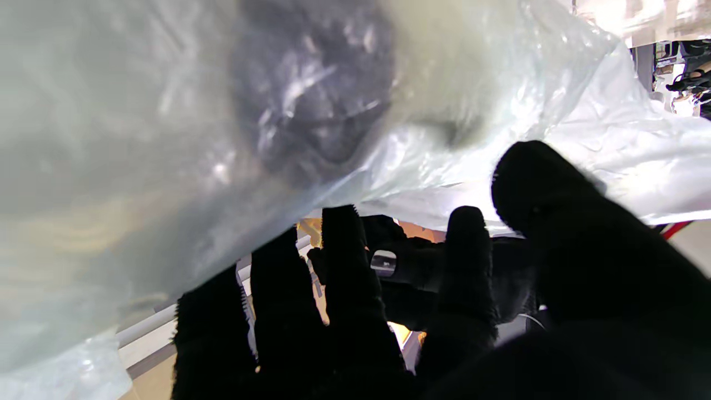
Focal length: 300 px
[INFO] the point at (164, 362) distance from viewpoint (centimeters): 39.5
